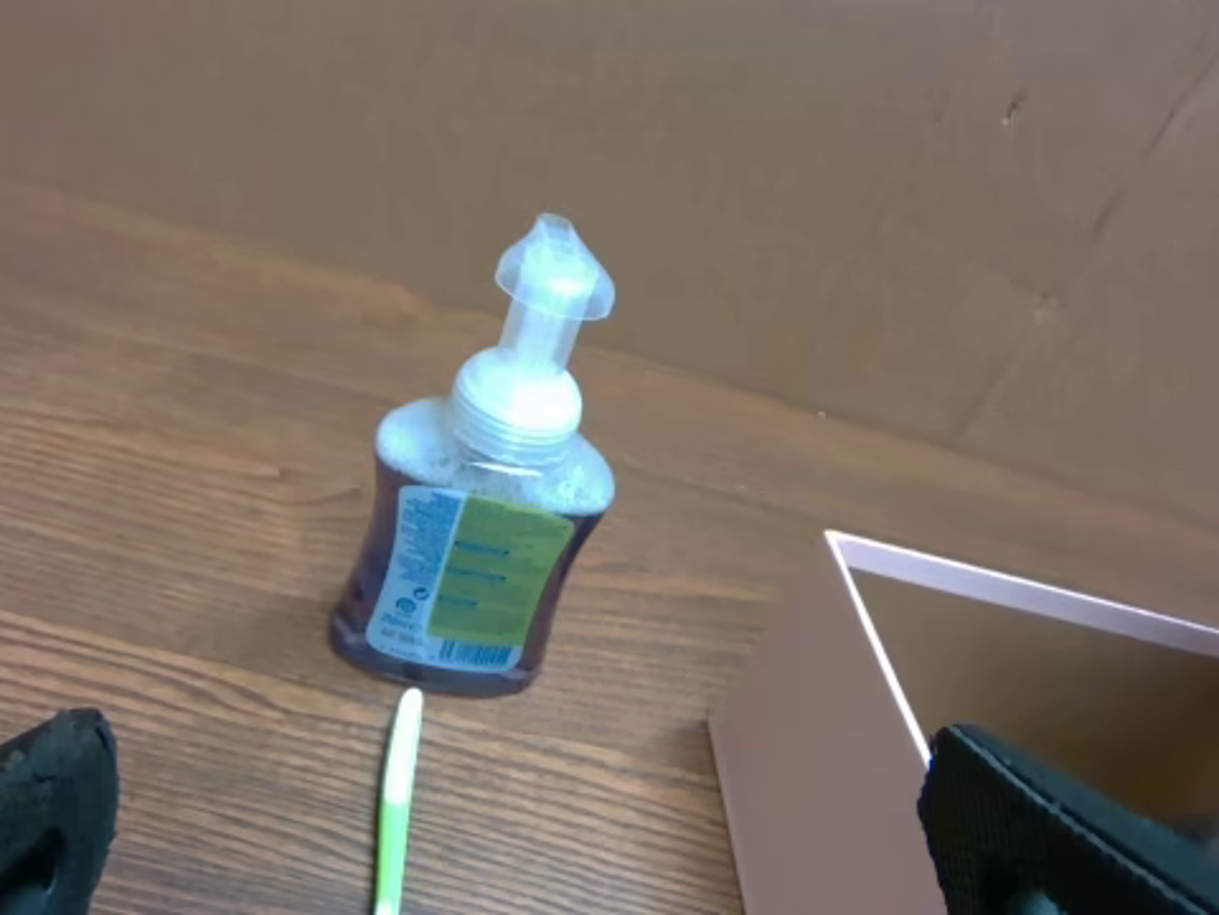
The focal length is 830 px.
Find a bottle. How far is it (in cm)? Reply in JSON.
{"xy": [491, 471], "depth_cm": 25.6}
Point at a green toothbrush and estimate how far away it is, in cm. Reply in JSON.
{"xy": [407, 723], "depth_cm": 28.3}
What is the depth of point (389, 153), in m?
0.550
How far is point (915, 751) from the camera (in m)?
0.205
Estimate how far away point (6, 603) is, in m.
0.286
